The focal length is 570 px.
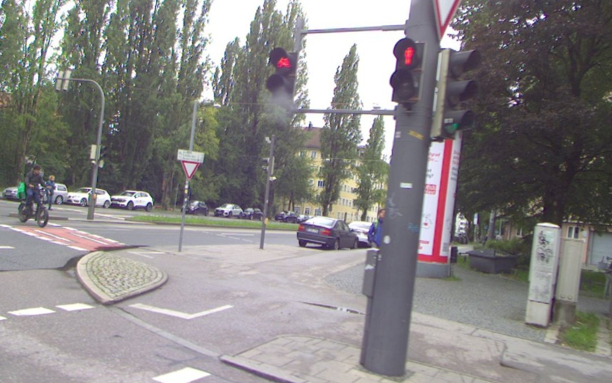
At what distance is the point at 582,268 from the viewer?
1021 cm

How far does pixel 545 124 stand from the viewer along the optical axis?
17.2 m

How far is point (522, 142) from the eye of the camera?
18.7m

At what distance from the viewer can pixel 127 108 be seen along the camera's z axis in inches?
2228

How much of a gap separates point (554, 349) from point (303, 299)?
3749mm

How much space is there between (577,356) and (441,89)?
14.1 feet

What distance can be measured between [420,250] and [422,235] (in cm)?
15

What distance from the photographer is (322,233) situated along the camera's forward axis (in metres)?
24.1

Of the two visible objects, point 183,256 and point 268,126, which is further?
point 268,126

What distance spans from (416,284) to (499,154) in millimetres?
13590

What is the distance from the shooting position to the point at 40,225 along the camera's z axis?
16084 mm

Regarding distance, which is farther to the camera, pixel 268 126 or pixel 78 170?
pixel 268 126

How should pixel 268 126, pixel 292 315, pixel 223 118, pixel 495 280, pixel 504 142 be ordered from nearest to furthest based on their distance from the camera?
pixel 292 315 → pixel 495 280 → pixel 504 142 → pixel 268 126 → pixel 223 118

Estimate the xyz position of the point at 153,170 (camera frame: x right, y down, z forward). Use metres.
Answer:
(-16.66, -2.20, 60.30)

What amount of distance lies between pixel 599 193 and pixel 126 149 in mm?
44147

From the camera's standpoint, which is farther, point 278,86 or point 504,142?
point 504,142

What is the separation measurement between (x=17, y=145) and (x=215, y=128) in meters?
34.8

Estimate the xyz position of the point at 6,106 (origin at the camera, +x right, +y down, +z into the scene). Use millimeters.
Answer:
(-25642, -7035, 46382)

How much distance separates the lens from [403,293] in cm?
577

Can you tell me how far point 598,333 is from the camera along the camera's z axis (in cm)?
972

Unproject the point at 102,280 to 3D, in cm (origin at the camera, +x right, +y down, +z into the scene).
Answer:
(-318, 133, 854)

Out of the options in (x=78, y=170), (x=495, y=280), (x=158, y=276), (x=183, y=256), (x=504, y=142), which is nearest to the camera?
(x=158, y=276)

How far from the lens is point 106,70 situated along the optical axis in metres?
50.5
